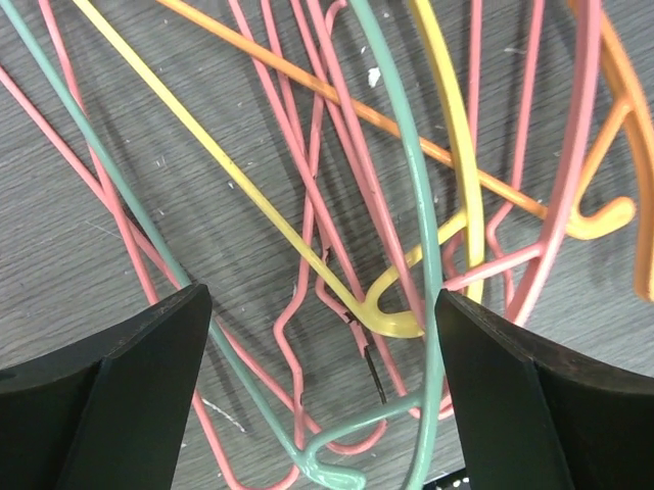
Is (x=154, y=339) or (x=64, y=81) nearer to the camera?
(x=154, y=339)

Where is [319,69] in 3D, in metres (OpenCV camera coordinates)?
(-0.003, -0.078, 0.198)

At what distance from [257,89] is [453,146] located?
3.59 inches

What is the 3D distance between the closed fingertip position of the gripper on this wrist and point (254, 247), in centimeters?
6.7

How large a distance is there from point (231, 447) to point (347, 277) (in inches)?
4.02

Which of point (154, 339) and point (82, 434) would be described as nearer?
point (82, 434)

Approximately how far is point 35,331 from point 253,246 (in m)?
0.112

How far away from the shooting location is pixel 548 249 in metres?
0.176

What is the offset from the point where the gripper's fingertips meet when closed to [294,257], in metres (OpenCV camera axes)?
(-0.012, -0.013, 0.058)

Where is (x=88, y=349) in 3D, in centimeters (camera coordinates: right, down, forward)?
(-4.9, 2.2, 9.0)

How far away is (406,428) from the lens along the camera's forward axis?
0.215m

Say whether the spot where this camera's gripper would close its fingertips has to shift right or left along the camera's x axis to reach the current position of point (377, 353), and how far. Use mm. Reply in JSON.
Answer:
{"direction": "right", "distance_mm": 27}

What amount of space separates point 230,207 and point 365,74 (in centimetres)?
8.7

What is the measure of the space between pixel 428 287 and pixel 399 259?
0.017 m

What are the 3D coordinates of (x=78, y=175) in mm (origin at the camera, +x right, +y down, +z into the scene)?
(-115, -32, 202)

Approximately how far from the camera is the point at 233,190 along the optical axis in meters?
0.204

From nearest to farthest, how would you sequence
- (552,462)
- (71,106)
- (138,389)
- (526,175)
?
(552,462) → (138,389) → (71,106) → (526,175)

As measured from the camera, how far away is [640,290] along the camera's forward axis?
0.642 ft

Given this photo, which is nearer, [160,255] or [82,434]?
[82,434]

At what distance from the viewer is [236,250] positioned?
0.677 ft

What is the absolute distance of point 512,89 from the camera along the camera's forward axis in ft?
0.666

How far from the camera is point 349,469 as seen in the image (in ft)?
0.653

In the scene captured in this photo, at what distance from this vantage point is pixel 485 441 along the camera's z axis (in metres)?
0.103

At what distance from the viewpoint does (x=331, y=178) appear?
0.673ft

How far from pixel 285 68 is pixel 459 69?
0.260ft

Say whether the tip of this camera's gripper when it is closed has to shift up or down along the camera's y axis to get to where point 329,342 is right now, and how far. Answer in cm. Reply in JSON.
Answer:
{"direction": "down", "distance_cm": 2.8}

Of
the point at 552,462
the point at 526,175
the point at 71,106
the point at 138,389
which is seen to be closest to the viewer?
the point at 552,462
